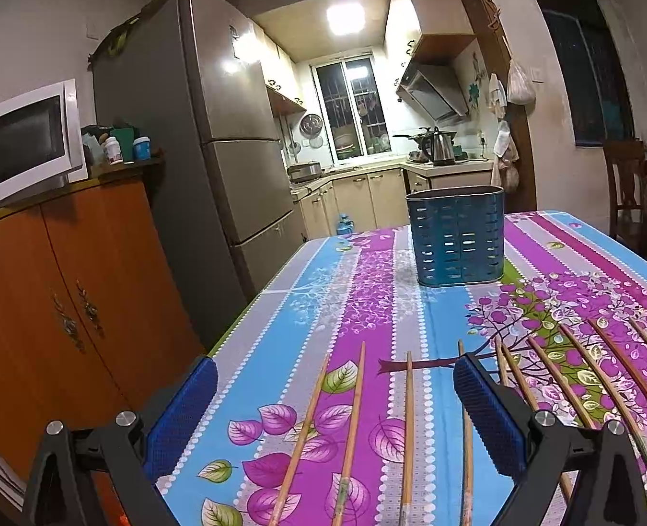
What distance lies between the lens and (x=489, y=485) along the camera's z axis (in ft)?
0.475

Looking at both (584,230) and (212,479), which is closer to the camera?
(212,479)

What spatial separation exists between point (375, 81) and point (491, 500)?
13.057 ft

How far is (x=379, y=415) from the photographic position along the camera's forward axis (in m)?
0.247

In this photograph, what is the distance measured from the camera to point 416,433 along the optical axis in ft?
0.709

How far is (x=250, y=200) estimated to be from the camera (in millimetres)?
1032

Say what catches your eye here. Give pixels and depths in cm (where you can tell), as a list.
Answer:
- microwave [18, 150]
- flowered tablecloth [374, 279]: 52.8 cm
- blue slotted utensil holder [455, 236]: 40.7 cm
- orange cabinet [47, 308]
- fridge [220, 134]: 87.0 cm

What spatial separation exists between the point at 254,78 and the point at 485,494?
1.464 m

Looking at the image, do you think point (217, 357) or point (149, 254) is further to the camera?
point (149, 254)

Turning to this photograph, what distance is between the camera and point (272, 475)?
0.670 ft

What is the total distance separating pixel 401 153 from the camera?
11.186 feet

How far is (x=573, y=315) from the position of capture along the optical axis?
0.275m

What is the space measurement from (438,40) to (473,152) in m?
0.989

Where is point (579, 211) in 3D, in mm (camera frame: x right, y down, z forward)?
(1561, -332, 1278)

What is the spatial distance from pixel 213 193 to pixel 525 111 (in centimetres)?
157.5

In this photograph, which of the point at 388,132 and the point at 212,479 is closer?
the point at 212,479

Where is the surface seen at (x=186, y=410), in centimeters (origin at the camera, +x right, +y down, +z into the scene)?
(-4.5, 4.7, 8.0)

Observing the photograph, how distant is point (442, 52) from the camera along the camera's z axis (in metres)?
1.667
